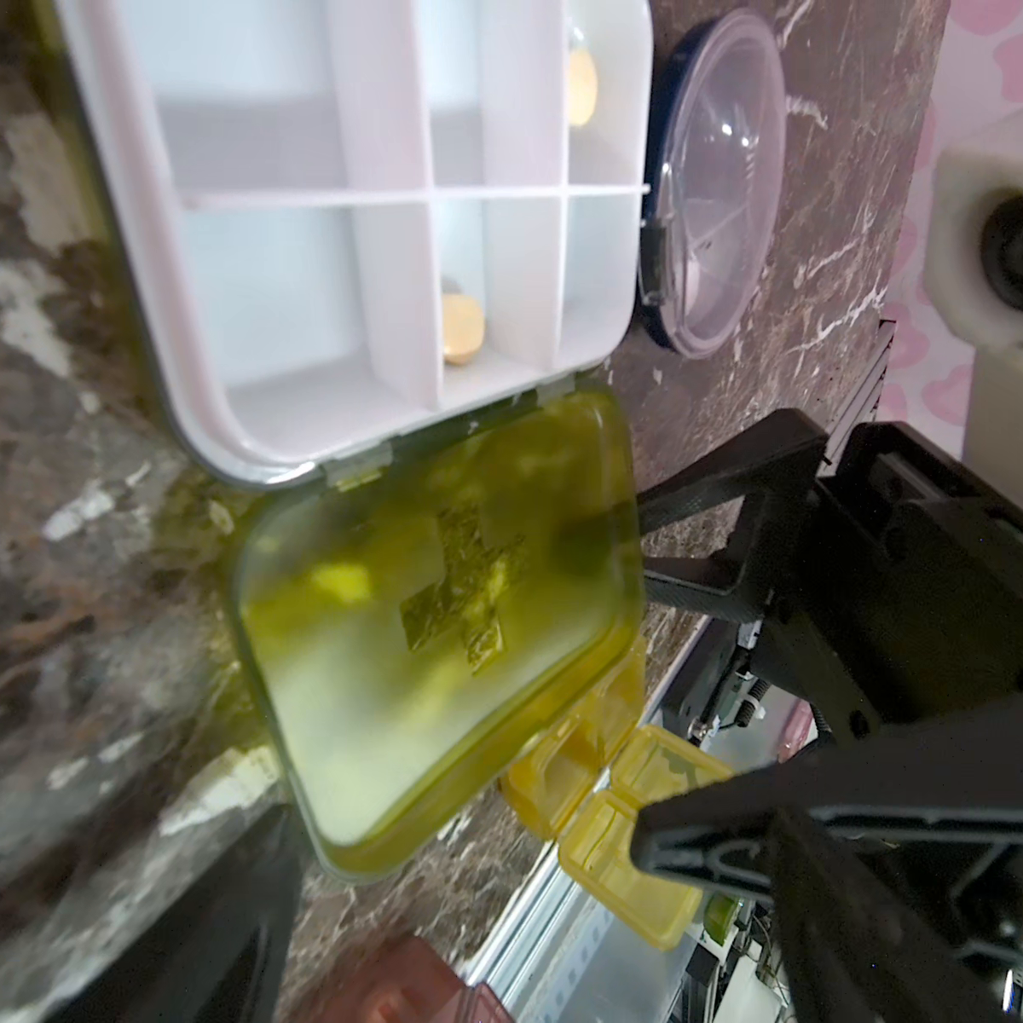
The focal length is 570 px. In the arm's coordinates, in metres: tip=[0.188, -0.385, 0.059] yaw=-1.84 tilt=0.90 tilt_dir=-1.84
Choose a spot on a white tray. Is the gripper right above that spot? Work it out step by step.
White tray: pixel (343, 154)
Going straight down, the gripper lands at: (364, 702)
Gap right in the image ≈ 0.005 m, ignoring height (the point only appears left of the landing spot because of the viewpoint)
Gap up in the image ≈ 0.094 m
Image right, in the arm's axes = (cos(yaw), sin(yaw)) = (cos(-1.84), sin(-1.84)) = (-0.266, -0.964)
Image up, in the arm's axes = (-sin(yaw), cos(yaw)) = (0.964, -0.266)
Move = gap right * image right + gap up * image up = 0.005 * (-0.266, -0.964) + 0.094 * (0.964, -0.266) = (0.089, -0.030) m
New position = tip + move = (0.188, -0.385) + (0.089, -0.030) = (0.277, -0.415) m
Length of the move = sqrt(0.089^2 + (-0.030)^2) = 0.094 m
Lined up (within 0.02 m)? 0.094 >= 0.02, so no
